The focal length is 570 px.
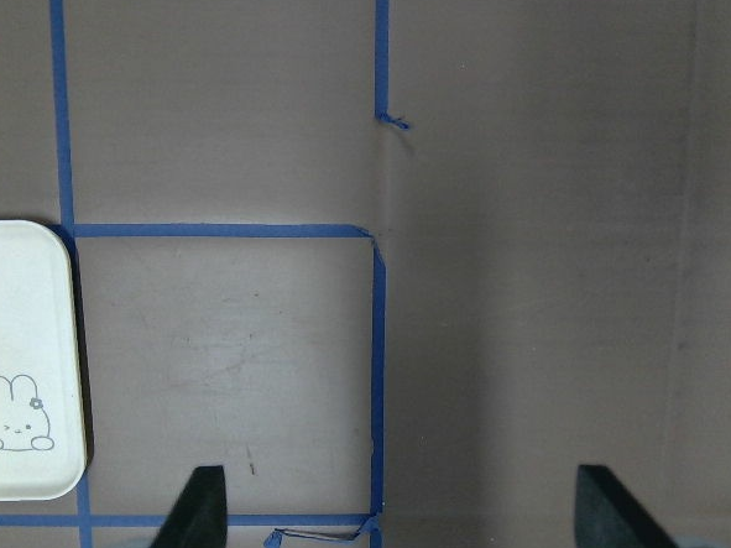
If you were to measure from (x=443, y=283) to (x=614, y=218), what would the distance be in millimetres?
142

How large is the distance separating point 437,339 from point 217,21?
29.4cm

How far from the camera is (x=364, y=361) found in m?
0.460

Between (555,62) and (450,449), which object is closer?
(555,62)

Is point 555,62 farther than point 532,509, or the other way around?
point 532,509

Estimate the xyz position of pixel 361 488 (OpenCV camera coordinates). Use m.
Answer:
(-0.003, 0.177, 0.475)

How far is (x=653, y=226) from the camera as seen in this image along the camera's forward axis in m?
0.451

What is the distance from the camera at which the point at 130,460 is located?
46.7 centimetres

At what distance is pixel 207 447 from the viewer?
0.467 metres

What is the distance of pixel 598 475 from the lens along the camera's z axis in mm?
137

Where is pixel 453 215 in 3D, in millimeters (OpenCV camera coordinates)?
(68, -45, 446)

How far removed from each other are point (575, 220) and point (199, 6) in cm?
32.7

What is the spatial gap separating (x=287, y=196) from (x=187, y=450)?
22.3 cm

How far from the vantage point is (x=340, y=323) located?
456mm

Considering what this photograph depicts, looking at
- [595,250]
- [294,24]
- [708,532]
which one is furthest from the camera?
[708,532]

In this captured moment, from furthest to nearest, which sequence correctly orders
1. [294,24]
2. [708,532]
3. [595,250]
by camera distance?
[708,532], [595,250], [294,24]

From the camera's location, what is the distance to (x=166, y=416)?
0.462 m

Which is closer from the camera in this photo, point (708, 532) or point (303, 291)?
point (303, 291)

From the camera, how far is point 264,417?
465 millimetres

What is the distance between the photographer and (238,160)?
1.432ft

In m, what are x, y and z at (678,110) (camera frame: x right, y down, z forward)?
(0.240, -0.125, 0.439)

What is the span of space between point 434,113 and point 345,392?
230 mm

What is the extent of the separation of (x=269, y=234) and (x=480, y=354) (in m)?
0.193
